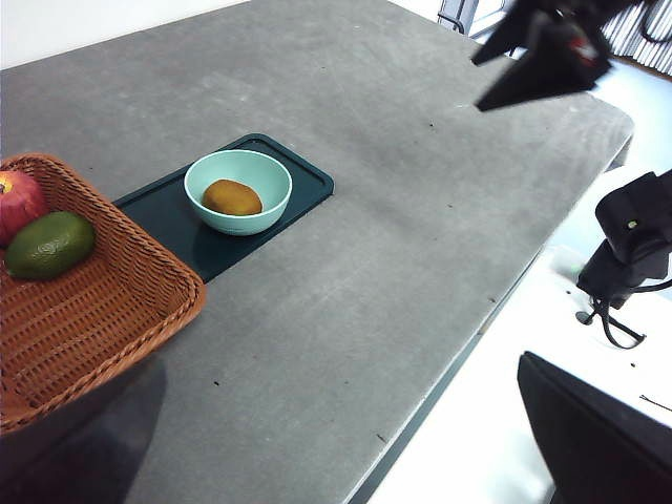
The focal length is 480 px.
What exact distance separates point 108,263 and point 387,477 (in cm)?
34.6

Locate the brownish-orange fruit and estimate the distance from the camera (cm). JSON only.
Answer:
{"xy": [233, 197], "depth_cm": 54.3}

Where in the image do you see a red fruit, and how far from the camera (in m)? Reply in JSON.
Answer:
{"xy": [16, 204], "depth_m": 0.459}

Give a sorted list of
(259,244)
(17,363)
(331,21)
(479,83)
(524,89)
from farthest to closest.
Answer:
(331,21), (479,83), (259,244), (17,363), (524,89)

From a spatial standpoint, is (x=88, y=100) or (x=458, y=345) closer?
(x=458, y=345)

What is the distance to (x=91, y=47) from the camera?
807 millimetres

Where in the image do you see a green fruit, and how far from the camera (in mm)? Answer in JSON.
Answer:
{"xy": [47, 244], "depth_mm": 452}

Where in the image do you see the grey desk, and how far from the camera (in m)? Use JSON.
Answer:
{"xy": [368, 295], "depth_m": 0.537}

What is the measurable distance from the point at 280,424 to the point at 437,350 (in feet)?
0.59

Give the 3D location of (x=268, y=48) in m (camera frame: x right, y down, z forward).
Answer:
(-0.141, -0.382, 0.895)

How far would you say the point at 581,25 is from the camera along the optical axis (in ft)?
1.15

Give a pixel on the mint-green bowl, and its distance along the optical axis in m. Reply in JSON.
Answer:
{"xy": [268, 173], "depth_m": 0.596}

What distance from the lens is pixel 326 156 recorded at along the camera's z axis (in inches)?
27.57

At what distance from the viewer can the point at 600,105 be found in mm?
932

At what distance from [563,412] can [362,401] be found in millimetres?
370

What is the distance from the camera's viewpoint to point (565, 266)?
2.002 feet

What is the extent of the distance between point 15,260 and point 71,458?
0.44 meters

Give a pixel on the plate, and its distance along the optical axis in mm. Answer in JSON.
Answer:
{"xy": [303, 184], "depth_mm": 649}

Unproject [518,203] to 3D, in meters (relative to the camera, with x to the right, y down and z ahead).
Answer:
(0.252, -0.071, 0.690)

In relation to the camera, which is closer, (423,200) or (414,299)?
(414,299)

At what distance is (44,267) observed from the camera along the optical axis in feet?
1.49

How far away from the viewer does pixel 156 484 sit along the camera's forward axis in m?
0.38

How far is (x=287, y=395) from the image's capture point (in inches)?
17.52
